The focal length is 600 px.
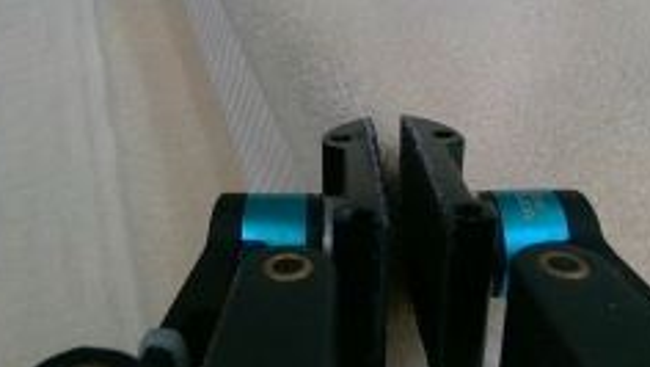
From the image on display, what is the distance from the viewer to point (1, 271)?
15.8cm

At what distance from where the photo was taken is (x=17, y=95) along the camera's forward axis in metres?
0.192

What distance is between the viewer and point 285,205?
89 millimetres

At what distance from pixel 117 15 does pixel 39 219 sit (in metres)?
0.082

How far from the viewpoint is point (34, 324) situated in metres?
0.149

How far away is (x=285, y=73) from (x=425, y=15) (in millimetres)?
51

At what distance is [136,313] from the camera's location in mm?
147

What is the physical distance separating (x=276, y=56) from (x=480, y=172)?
0.072m

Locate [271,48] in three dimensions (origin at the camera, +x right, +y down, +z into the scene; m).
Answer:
(-0.017, -0.043, 0.188)

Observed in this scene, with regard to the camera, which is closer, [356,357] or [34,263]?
[356,357]

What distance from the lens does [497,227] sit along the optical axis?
0.082 meters

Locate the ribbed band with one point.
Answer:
(196,26)

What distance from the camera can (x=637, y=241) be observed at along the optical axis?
0.468 feet

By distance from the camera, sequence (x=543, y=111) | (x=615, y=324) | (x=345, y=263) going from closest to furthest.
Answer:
1. (x=615, y=324)
2. (x=345, y=263)
3. (x=543, y=111)

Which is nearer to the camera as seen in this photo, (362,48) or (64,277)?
(64,277)

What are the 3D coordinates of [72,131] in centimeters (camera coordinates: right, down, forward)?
(-7.7, -1.6, 18.2)

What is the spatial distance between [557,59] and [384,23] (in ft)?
0.180

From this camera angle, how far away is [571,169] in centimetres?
16.2
